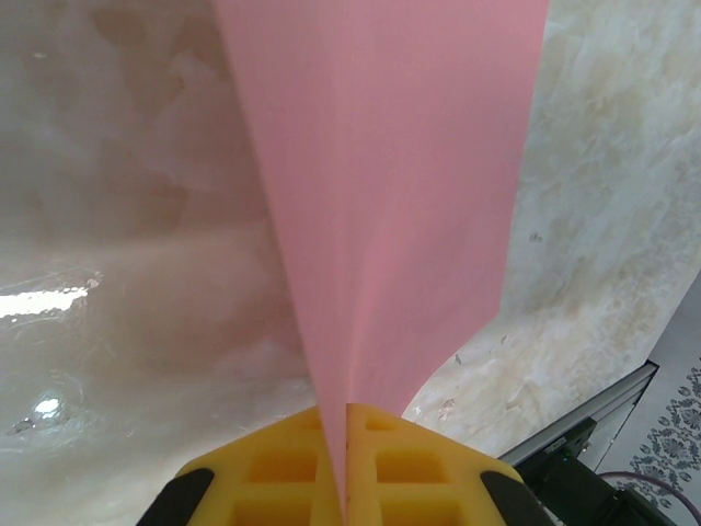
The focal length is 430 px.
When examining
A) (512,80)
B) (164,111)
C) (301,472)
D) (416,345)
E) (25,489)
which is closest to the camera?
(301,472)

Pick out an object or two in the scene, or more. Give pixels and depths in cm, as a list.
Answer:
- glossy marbled table [131, 218]: 10.6 cm

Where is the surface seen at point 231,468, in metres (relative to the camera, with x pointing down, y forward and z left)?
(0.030, 0.064, 0.017)

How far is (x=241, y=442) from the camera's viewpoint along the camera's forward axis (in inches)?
2.86

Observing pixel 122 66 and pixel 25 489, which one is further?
pixel 25 489

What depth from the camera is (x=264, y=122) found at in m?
0.114

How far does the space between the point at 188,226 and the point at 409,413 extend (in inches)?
6.78

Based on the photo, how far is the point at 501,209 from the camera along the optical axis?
0.201 m

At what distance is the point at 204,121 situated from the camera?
0.345ft

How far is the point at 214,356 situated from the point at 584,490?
0.432 meters

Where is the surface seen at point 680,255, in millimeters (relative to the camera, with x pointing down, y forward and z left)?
(-11, 437, -346)

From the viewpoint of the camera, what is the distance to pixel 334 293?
0.162 meters

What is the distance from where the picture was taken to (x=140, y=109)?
96 mm

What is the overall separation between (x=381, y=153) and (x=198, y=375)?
9.5 centimetres

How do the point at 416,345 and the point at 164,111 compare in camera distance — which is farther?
the point at 416,345

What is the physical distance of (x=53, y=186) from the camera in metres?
0.093

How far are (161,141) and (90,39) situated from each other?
0.079ft

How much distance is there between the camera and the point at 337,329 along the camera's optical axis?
0.565 feet
